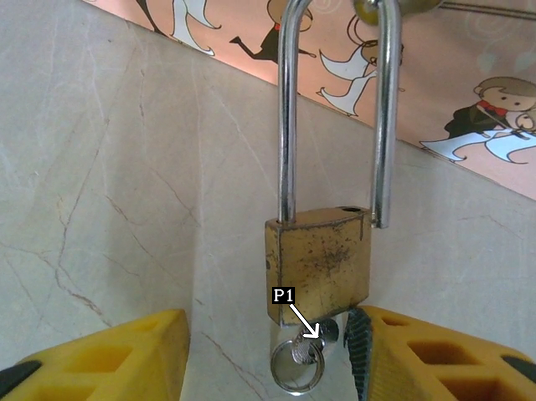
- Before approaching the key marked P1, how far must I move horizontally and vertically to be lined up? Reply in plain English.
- 1.4cm to the right and 0.4cm down.
